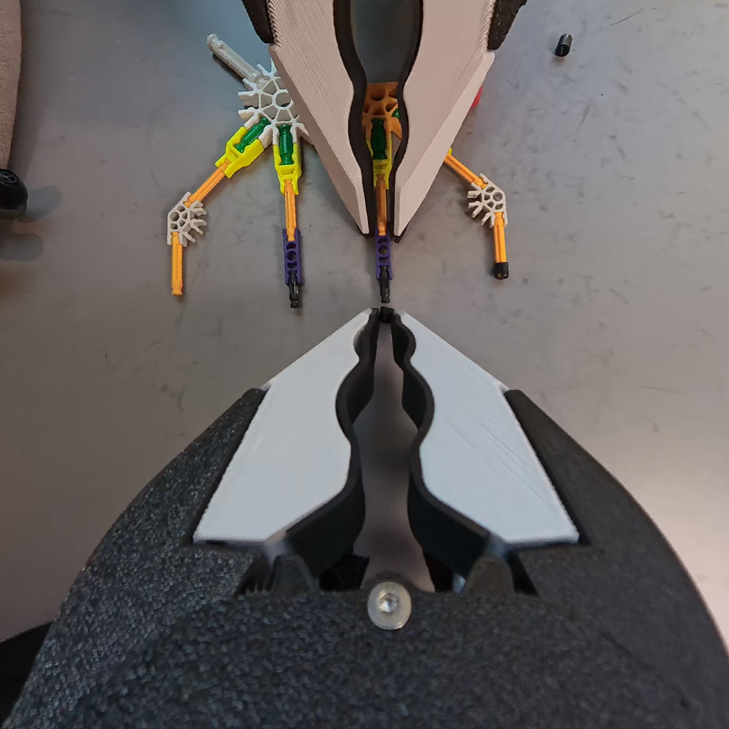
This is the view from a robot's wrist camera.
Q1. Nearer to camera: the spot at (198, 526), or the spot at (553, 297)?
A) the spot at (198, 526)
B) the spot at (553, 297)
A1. A

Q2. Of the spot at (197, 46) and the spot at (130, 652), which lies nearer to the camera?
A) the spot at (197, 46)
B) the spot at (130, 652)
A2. B

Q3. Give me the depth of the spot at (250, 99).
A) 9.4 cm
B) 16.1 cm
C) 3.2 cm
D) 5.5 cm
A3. B

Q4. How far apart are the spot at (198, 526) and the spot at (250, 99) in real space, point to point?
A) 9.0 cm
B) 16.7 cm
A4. B

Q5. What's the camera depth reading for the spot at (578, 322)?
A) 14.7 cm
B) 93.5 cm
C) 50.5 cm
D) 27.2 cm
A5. A

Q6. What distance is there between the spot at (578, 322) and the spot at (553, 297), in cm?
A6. 1.4 cm

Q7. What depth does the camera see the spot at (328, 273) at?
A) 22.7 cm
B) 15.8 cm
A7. B

